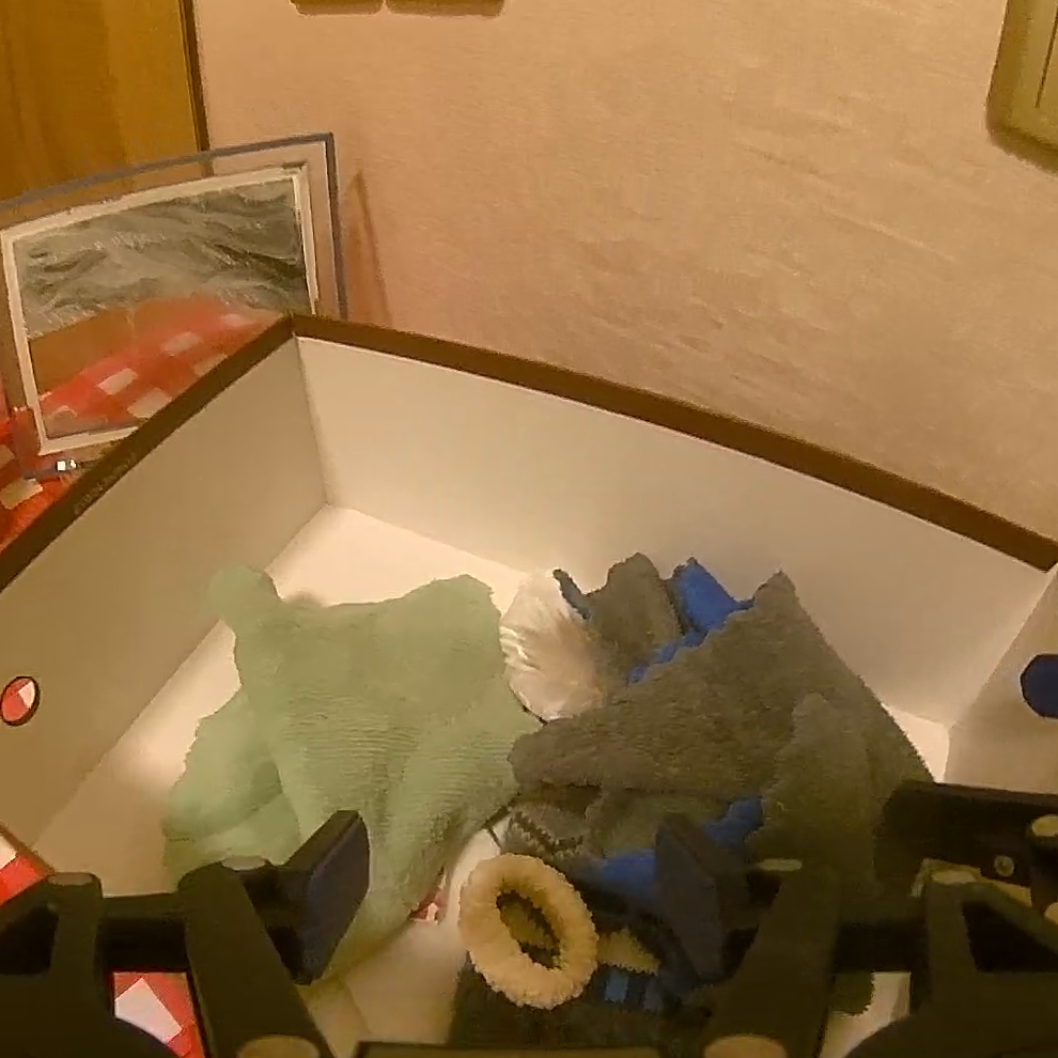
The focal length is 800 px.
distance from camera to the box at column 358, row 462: 15 in
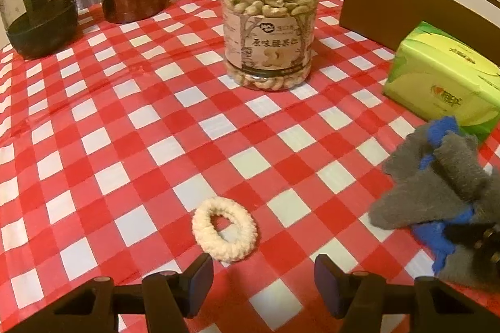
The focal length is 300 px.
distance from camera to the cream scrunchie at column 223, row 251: 8 in
